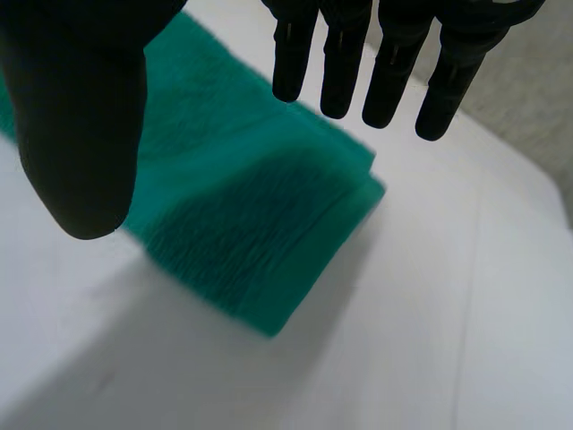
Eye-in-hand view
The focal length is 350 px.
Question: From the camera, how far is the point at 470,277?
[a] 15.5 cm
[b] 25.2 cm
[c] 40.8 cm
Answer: b

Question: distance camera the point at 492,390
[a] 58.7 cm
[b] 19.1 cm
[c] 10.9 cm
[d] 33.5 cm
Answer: b

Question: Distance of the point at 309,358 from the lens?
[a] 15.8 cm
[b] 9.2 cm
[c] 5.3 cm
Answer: a

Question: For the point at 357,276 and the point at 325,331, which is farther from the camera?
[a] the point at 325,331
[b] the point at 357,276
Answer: b

